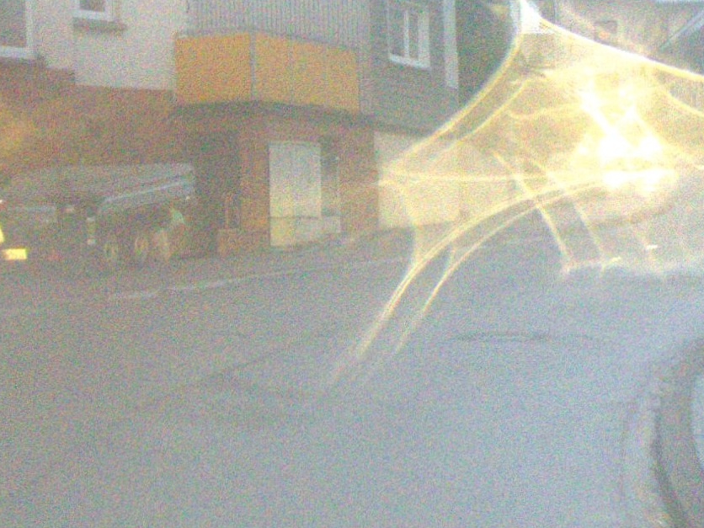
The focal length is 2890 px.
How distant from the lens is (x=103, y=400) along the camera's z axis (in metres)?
15.6

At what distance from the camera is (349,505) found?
12.0 meters

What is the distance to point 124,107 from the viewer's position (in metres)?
38.0

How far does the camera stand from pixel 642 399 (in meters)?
16.3

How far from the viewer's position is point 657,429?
15216 millimetres

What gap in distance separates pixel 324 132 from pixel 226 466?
86.0 ft

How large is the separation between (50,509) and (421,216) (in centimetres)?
3243

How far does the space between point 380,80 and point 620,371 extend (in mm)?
24562

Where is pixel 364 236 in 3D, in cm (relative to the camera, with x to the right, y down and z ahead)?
(16, -37, 3803)

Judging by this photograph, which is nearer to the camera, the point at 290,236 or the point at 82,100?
the point at 82,100

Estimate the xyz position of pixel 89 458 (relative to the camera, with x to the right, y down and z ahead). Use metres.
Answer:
(-1.19, 0.88, 13.11)

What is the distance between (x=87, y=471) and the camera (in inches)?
497

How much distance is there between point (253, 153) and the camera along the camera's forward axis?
1534 inches

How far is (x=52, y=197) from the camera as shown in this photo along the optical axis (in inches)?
1234

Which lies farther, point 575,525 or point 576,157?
point 576,157

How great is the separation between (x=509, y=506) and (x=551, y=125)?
36.2m

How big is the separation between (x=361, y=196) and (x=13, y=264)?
36.0ft

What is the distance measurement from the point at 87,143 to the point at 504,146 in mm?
15468

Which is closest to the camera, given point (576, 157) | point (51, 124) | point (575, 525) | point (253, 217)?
point (575, 525)

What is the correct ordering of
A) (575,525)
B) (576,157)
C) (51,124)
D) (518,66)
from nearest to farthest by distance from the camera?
(575,525)
(51,124)
(576,157)
(518,66)

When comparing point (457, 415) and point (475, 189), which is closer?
point (457, 415)

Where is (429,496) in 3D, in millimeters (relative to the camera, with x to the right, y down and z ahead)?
(328, 971, 12202)

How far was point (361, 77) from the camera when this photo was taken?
4162cm
